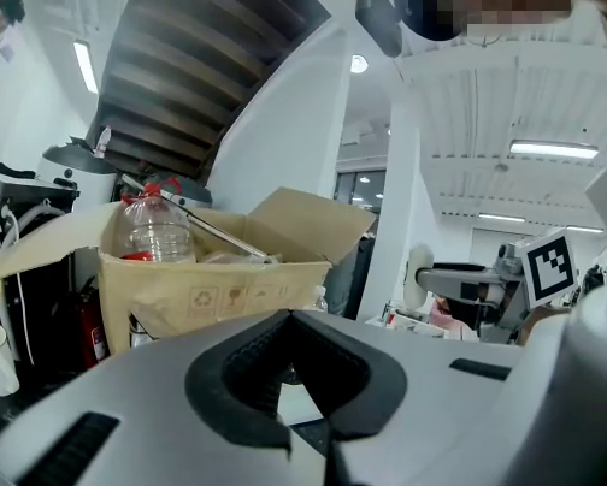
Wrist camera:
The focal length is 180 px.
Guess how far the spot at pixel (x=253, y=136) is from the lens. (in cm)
about 136.7 centimeters
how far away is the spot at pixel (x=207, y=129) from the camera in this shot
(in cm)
about 146.8 centimeters
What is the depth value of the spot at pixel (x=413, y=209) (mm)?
about 1353 millimeters
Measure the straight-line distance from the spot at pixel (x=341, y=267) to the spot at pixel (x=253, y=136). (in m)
about 1.288 meters
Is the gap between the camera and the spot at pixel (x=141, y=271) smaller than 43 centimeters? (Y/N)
Y
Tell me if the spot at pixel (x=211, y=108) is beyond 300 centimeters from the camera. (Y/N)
N
